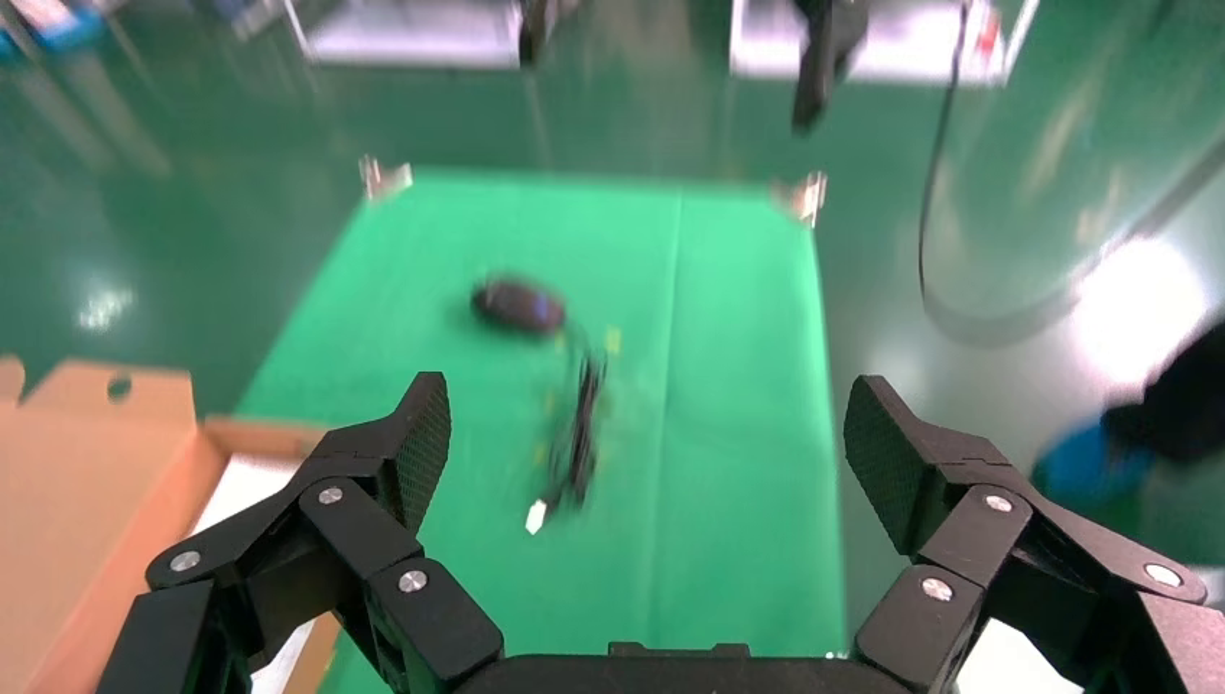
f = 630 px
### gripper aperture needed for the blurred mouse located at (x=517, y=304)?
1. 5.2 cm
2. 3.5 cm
1. 5.2 cm

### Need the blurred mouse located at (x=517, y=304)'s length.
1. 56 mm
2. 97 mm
2. 97 mm

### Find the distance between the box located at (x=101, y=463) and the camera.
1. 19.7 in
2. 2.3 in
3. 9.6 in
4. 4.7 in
1. 19.7 in

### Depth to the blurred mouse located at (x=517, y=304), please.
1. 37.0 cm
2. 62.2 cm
2. 62.2 cm

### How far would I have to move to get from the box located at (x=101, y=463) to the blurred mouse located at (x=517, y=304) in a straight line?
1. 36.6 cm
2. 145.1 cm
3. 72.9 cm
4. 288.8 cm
1. 36.6 cm

